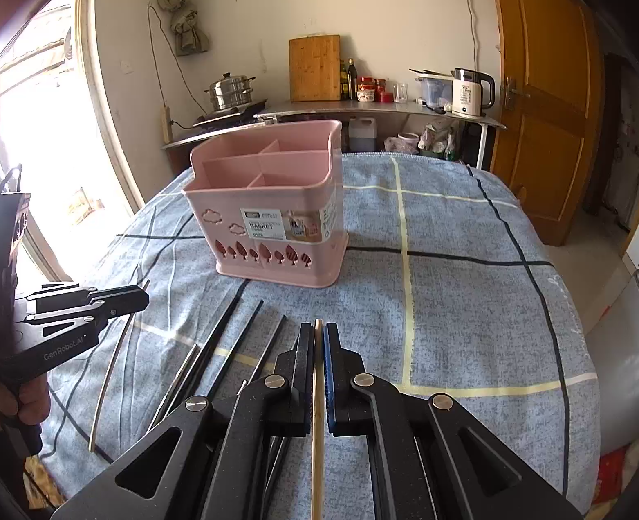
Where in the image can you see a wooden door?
[550, 116]

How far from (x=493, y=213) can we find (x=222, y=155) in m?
0.390

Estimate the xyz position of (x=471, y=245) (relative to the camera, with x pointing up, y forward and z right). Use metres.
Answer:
(0.020, 0.270, 0.188)

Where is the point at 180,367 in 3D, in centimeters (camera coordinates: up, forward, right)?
(-9.8, 19.0, -12.8)

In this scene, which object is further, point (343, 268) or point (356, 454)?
point (343, 268)

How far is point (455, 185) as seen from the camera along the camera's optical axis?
1.289 ft

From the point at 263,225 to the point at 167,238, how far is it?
0.773 feet

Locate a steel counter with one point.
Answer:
[358,105]

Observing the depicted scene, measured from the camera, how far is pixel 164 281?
0.910 feet

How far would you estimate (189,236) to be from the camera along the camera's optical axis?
0.346 metres

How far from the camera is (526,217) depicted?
0.314m

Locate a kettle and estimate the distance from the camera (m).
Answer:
(471, 92), 0.763 m

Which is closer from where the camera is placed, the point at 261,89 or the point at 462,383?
the point at 462,383

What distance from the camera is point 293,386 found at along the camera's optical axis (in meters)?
0.070

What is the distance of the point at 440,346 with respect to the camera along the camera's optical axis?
0.600ft

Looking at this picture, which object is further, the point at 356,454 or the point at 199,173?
the point at 199,173

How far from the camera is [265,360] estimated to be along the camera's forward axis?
7.70 inches

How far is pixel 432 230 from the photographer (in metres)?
0.295

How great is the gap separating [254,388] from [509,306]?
0.249m

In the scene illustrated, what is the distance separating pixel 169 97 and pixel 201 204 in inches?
60.51
